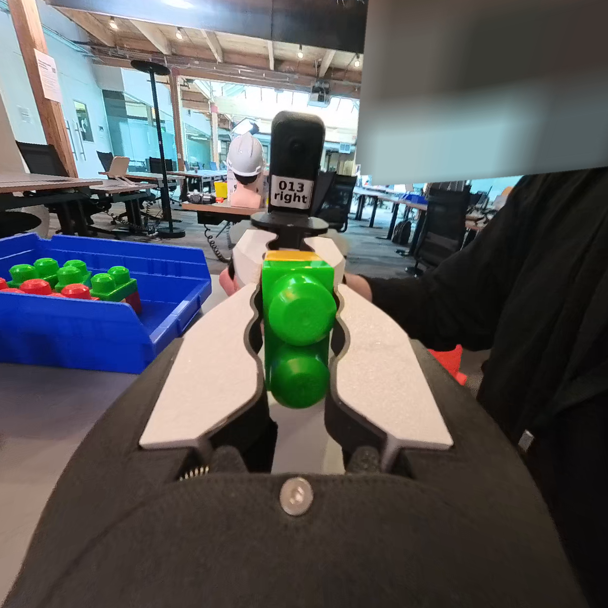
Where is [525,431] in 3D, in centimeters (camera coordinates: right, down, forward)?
(19.0, 11.0, 23.3)

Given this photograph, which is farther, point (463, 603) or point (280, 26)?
point (280, 26)

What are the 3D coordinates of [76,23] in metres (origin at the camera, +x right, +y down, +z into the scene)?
(-3.973, -4.880, 4.709)

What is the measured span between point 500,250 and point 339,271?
0.27 meters

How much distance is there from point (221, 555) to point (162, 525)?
1.2cm

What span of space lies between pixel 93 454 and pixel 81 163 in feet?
22.58

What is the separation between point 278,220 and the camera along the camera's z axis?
0.24m

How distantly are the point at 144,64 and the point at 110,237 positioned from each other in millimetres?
1975

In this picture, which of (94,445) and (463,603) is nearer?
(463,603)

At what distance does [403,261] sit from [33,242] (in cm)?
380.8

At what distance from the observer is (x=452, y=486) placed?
0.05 meters

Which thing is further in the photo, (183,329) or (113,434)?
(183,329)

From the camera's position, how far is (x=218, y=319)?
0.10m

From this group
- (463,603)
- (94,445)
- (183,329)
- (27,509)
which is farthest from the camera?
(183,329)

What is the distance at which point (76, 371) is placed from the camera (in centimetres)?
30.9

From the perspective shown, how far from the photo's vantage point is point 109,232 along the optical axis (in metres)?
3.46

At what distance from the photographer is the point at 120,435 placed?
61 mm

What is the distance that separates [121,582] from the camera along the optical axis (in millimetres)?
38

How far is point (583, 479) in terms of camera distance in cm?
19.5

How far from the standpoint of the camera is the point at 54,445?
227 mm

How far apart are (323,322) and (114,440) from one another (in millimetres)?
72

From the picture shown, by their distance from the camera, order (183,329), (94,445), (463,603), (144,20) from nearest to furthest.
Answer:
(463,603) < (94,445) < (183,329) < (144,20)

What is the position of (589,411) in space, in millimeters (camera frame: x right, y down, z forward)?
(210, 80, 201)
